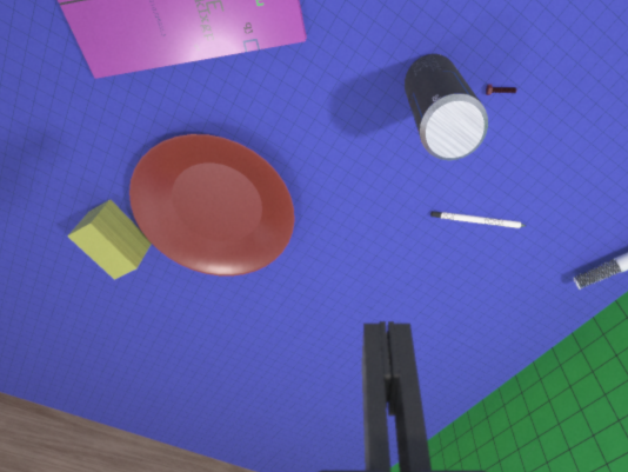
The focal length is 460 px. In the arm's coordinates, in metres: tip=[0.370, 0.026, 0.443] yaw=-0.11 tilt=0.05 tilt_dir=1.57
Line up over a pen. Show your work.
Pen: pixel (476, 219)
Where the gripper would land: (359, 45)
Error right in the image ≈ 0.148 m
Error up in the image ≈ -0.188 m
Image right, in the arm's axes = (cos(yaw), sin(yaw)) = (cos(-0.11), sin(-0.11)) = (0.994, -0.110)
Image up, in the arm's axes = (-sin(yaw), cos(yaw)) = (0.110, 0.994)
Move = error right · image right + error up · image up = 0.148 · (0.994, -0.110) + (-0.188) · (0.110, 0.994) = (0.126, -0.203) m
Goal = tip + move = (0.370, 0.026) + (0.126, -0.203) = (0.496, -0.177) m
Length of the move = √(0.126² + (-0.203)²) = 0.239 m
Lined up before the move (within 0.02 m)? 0.239 ≥ 0.02, so no
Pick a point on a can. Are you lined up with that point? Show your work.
Can: pixel (445, 108)
Where the gripper would land: (359, 45)
Error right in the image ≈ 0.063 m
Error up in the image ≈ -0.014 m
Image right, in the arm's axes = (cos(yaw), sin(yaw)) = (cos(-0.11), sin(-0.11)) = (0.994, -0.110)
Image up, in the arm's axes = (-sin(yaw), cos(yaw)) = (0.110, 0.994)
Move = error right · image right + error up · image up = 0.063 · (0.994, -0.110) + (-0.014) · (0.110, 0.994) = (0.061, -0.021) m
Goal = tip + move = (0.370, 0.026) + (0.061, -0.021) = (0.431, 0.005) m
Length of the move = √(0.061² + (-0.021)²) = 0.065 m
Lined up (within 0.02 m)? 0.065 ≥ 0.02, so no
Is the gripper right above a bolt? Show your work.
Bolt: pixel (499, 90)
Where the gripper would land: (359, 45)
Error right in the image ≈ 0.141 m
Error up in the image ≈ -0.037 m
Image right, in the arm's axes = (cos(yaw), sin(yaw)) = (cos(-0.11), sin(-0.11)) = (0.994, -0.110)
Image up, in the arm's axes = (-sin(yaw), cos(yaw)) = (0.110, 0.994)
Move = error right · image right + error up · image up = 0.141 · (0.994, -0.110) + (-0.037) · (0.110, 0.994) = (0.136, -0.052) m
Goal = tip + move = (0.370, 0.026) + (0.136, -0.052) = (0.506, -0.026) m
Length of the move = √(0.136² + (-0.052)²) = 0.146 m
Lined up (within 0.02 m)? 0.146 ≥ 0.02, so no
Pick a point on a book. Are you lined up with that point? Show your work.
Book: pixel (174, 6)
Where the gripper would land: (359, 45)
Error right in the image ≈ -0.166 m
Error up in the image ≈ 0.033 m
Image right, in the arm's axes = (cos(yaw), sin(yaw)) = (cos(-0.11), sin(-0.11)) = (0.994, -0.110)
Image up, in the arm's axes = (-sin(yaw), cos(yaw)) = (0.110, 0.994)
Move = error right · image right + error up · image up = -0.166 · (0.994, -0.110) + 0.033 · (0.110, 0.994) = (-0.161, 0.051) m
Goal = tip + move = (0.370, 0.026) + (-0.161, 0.051) = (0.209, 0.077) m
Length of the move = √((-0.161)² + 0.051²) = 0.169 m
Lined up (within 0.02 m)? 0.169 ≥ 0.02, so no
